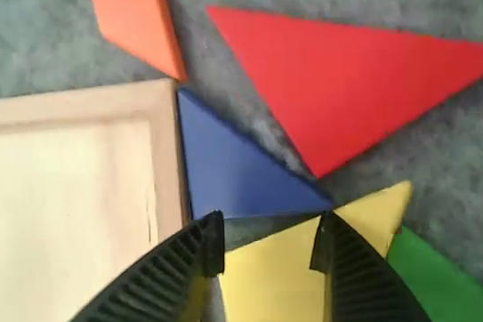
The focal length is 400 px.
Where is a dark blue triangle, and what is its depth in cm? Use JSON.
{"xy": [229, 173], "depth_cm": 13.4}
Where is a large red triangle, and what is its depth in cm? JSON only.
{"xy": [343, 74], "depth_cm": 12.2}
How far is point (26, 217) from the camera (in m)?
0.157
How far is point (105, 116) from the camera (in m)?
0.144
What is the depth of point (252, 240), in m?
0.140
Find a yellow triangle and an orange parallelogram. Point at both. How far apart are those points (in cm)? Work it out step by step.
Yellow triangle: at (272, 314), depth ~ 13.0 cm
Orange parallelogram: at (134, 7), depth ~ 14.0 cm
Gap across the image ~ 11.3 cm
Depth gap = 14.0 - 13.0 = 1.0 cm
Straight-line distance = sqrt(gap across the image**2 + depth gap**2) = sqrt(11.3**2 + 1.0**2) = 11.3 cm
